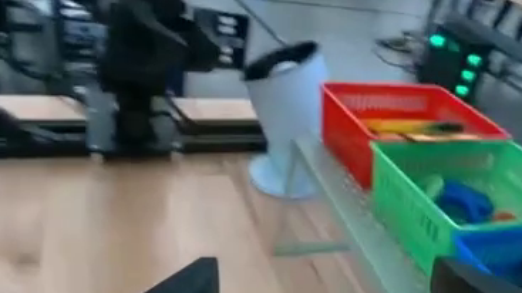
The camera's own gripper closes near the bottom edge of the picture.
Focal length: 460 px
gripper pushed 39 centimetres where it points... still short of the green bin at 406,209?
no

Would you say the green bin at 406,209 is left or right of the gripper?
right

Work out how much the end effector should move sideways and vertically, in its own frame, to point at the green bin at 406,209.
7.4 centimetres right, then 7.0 centimetres down

